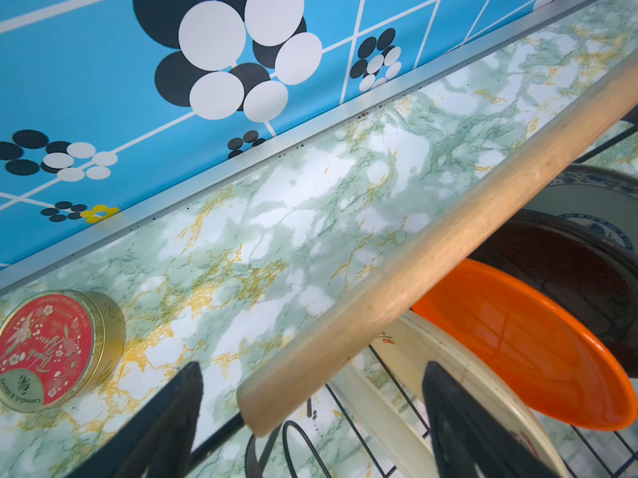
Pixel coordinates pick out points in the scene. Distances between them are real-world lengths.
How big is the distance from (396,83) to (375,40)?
75mm

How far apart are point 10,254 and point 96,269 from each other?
0.369 feet

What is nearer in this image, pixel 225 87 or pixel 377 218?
pixel 225 87

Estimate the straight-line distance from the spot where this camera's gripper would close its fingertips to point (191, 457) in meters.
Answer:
0.051

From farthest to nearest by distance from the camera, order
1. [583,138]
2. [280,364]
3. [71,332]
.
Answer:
1. [71,332]
2. [583,138]
3. [280,364]

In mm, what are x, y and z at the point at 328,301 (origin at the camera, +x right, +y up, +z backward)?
(10, -62, -293)

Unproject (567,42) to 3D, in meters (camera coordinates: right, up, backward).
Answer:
(0.341, 0.254, -0.362)

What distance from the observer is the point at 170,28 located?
0.190 meters

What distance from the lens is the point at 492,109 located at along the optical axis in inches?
13.40

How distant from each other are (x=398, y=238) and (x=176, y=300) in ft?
0.834

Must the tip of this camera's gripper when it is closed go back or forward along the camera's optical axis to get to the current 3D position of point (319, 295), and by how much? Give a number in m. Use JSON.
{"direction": "forward", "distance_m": 0.197}

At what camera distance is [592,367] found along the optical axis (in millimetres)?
156

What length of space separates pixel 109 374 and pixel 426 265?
1.082ft

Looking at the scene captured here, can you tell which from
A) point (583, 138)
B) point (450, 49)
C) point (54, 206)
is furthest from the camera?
point (450, 49)

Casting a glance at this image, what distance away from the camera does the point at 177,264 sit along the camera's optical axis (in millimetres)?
299

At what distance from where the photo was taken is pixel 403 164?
1.065ft

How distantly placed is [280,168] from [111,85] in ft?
0.568

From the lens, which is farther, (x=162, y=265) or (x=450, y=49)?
(x=450, y=49)

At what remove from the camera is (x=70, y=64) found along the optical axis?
0.583 feet

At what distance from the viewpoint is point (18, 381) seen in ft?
0.784

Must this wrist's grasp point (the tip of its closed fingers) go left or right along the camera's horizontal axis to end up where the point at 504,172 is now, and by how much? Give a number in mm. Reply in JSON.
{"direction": "right", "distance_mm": 78}

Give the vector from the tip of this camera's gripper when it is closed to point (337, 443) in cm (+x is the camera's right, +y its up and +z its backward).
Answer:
(2.1, -13.6, -17.1)

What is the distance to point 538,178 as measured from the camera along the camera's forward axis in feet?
0.355

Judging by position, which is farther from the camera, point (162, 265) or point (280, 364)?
point (162, 265)

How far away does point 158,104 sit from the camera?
0.778 feet

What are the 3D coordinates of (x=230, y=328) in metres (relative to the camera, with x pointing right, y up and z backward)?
(-0.094, -0.087, -0.286)

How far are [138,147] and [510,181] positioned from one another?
0.314 m
